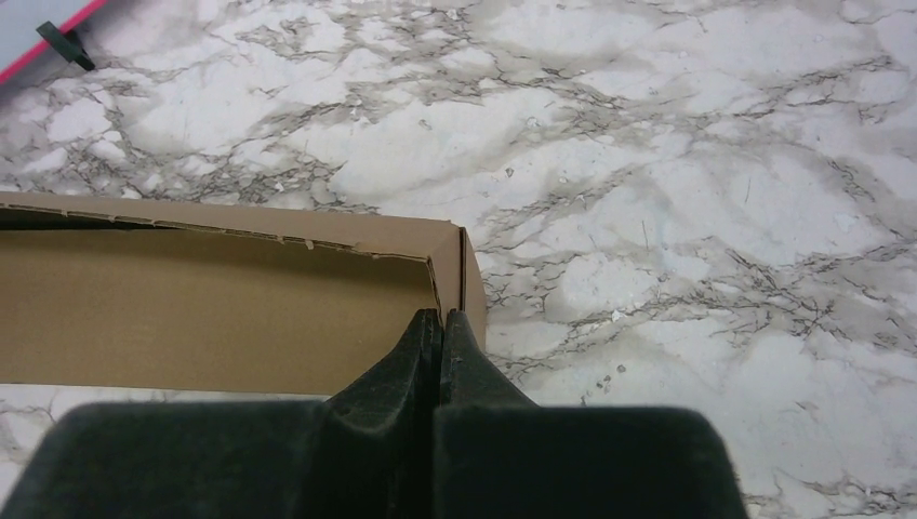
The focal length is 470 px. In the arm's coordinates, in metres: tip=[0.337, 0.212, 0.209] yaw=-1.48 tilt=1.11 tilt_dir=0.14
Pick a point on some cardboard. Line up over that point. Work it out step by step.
Cardboard: at (170, 296)
Going straight down, the gripper lands at: (487, 350)
Gap right in the image: about -0.118 m
Gap up in the image: about 0.015 m
Image right, in the arm's axes = (cos(yaw), sin(yaw)) = (cos(-1.48), sin(-1.48)) = (0.091, -0.996)
Image up, in the arm's axes = (-sin(yaw), cos(yaw)) = (0.996, 0.091)
Move = gap right * image right + gap up * image up = -0.118 * (0.091, -0.996) + 0.015 * (0.996, 0.091) = (0.004, 0.119) m
Goal = tip + move = (0.337, 0.212) + (0.004, 0.119) = (0.341, 0.331) m
Distance to move = sqrt(0.004^2 + 0.119^2) = 0.119 m
Lined up to begin with (within 0.02 m)? 0.119 >= 0.02, so no
